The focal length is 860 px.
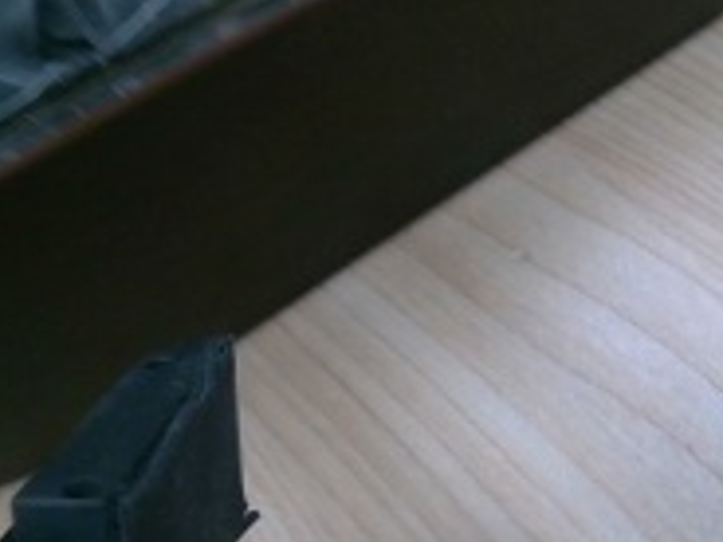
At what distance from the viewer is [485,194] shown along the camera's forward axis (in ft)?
0.59

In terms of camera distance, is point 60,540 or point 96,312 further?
point 96,312

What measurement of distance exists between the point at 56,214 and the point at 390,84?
5.6 centimetres

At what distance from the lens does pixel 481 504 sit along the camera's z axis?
143 millimetres

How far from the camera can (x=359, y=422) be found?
154mm

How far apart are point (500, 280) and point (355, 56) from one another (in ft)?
0.18

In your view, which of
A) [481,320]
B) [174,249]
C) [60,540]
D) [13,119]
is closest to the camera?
[60,540]

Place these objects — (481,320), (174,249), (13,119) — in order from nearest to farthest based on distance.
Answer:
(13,119)
(174,249)
(481,320)

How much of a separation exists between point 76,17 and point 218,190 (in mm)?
43

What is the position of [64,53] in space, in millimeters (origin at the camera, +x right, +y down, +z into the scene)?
(-49, -36, 151)

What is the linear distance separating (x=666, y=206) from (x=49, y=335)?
11.8 cm

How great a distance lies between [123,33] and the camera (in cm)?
14.6

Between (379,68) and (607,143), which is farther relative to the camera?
(607,143)

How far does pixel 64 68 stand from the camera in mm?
147

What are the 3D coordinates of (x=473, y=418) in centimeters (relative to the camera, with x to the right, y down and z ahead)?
(2.0, 2.7, 15.2)

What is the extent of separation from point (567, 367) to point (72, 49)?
0.10 meters

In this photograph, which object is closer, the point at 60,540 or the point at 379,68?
the point at 60,540

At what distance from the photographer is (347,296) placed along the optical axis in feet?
0.56

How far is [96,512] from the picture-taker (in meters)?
0.06

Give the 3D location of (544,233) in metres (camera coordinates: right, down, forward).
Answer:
(0.037, -0.007, 0.171)

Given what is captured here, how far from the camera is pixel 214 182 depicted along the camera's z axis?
0.13 meters

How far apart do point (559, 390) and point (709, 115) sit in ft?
0.24

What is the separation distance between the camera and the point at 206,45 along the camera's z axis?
11.8 cm
